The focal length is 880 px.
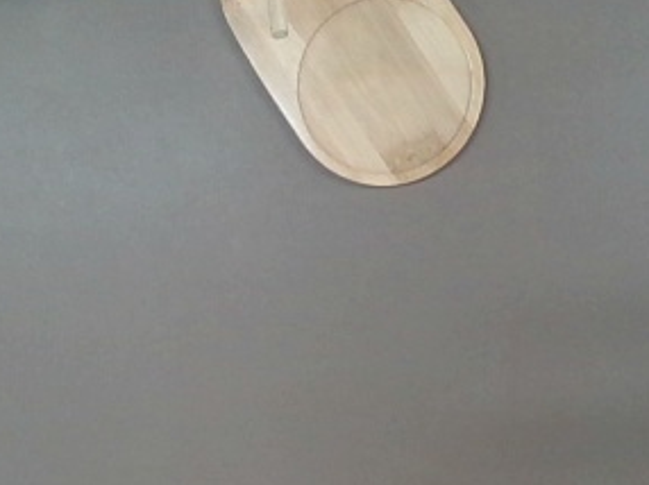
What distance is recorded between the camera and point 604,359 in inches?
24.68

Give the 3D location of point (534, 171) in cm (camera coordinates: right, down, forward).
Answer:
(14.9, -5.0, 62.6)

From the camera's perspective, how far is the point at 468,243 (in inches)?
24.83

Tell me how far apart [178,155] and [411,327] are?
0.208m

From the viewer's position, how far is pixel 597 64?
0.620 meters

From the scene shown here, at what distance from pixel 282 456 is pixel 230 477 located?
4.3 cm

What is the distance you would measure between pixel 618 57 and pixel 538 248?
0.142m

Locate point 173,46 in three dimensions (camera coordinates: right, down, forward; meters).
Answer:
(-0.105, -0.136, 0.640)

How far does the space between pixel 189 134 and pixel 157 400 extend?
0.640ft

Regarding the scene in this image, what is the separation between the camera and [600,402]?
0.628m

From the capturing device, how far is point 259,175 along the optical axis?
2.097 feet

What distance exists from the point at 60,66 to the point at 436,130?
0.886ft

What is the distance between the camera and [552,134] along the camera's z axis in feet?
2.047

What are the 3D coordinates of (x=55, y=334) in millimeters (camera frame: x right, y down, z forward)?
(-198, 69, 654)

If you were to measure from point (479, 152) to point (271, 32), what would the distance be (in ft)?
0.544

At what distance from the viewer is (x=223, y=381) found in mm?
646

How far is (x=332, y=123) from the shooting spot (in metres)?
0.624

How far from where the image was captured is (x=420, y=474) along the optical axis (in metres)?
0.639
